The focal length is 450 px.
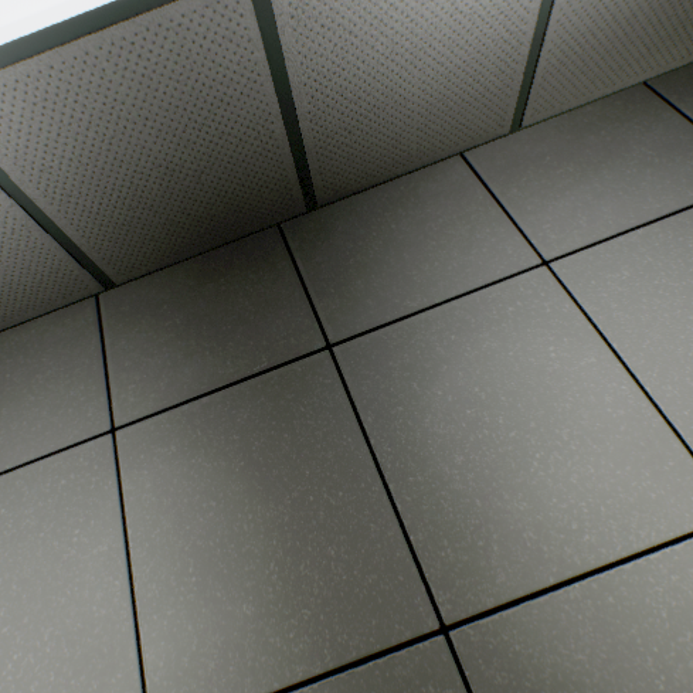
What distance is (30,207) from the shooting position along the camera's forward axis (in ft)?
5.14

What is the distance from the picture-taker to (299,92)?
5.24 ft

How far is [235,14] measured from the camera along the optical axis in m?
1.32

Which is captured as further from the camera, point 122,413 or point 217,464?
point 122,413

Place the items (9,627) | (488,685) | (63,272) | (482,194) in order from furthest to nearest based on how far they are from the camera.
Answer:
(482,194), (63,272), (9,627), (488,685)

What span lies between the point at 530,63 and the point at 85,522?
2479 mm

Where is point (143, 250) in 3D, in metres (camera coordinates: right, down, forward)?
(-0.89, -0.42, 1.91)

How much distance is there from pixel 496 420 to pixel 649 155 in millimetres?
1392

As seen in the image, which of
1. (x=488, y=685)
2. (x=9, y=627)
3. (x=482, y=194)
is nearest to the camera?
(x=488, y=685)

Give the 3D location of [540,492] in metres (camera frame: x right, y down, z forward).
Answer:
(0.61, 0.46, 1.50)

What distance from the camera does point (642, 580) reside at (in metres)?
1.37

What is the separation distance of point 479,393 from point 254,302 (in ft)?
3.21

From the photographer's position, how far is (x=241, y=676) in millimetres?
1342

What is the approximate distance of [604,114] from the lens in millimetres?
2182

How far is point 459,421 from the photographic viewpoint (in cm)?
162

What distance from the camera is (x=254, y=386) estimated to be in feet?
5.77

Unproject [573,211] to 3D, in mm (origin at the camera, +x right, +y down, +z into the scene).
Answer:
(929, -558, 1959)

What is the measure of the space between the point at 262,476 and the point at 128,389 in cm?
70

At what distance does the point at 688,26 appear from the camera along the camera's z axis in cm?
203

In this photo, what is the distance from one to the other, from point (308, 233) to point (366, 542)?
51.8 inches

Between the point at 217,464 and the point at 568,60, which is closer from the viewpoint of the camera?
the point at 217,464

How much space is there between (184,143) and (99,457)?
122 cm

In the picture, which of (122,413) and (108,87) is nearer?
(108,87)
